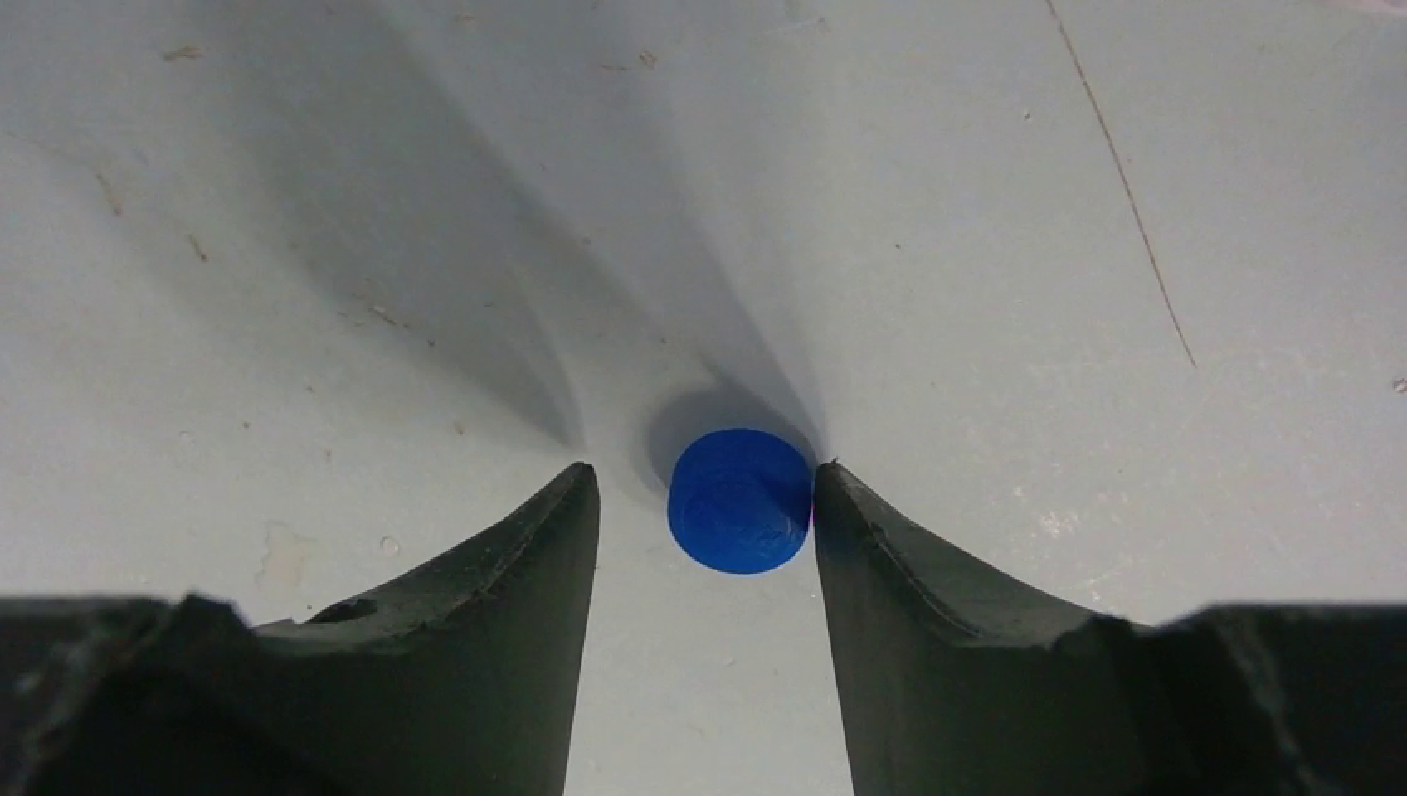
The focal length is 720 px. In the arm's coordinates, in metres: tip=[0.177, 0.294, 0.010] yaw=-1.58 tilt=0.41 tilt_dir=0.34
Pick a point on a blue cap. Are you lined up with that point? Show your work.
Blue cap: pixel (740, 485)
Spot straight below the gripper: (706, 484)
Gap right in the image ≈ 0.007 m
Gap up in the image ≈ 0.004 m
Image right, in the arm's axes = (cos(yaw), sin(yaw)) = (cos(-1.58), sin(-1.58)) = (-0.009, -1.000)
Image up, in the arm's axes = (-sin(yaw), cos(yaw)) = (1.000, -0.009)
Move = gap right × image right + gap up × image up = 0.007 × (-0.009, -1.000) + 0.004 × (1.000, -0.009) = (0.004, -0.007) m
Goal = tip + move = (0.177, 0.294) + (0.004, -0.007) = (0.181, 0.287) m
Distance to move = √(0.004² + (-0.007)²) = 0.008 m
Lined up (within 0.02 m)? 0.008 < 0.02, so yes
